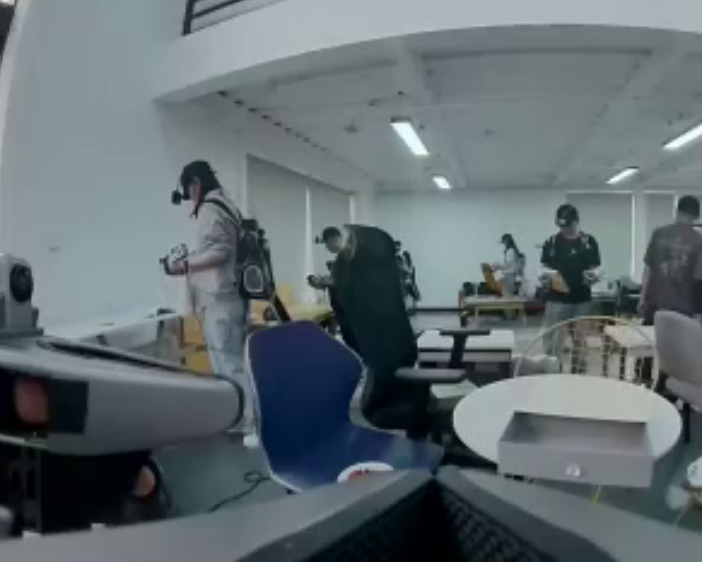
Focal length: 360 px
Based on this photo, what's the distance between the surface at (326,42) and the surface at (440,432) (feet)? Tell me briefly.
Just about 7.6 feet.

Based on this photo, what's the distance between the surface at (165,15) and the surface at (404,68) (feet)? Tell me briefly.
Just about 6.7 feet.

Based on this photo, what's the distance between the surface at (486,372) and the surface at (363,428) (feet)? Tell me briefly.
Just about 3.7 feet.

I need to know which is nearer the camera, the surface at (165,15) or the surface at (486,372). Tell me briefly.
The surface at (486,372), by the look of it.

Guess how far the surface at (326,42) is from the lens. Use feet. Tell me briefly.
7.1 feet, roughly.

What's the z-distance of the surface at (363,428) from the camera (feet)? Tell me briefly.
Depth: 4.0 feet.

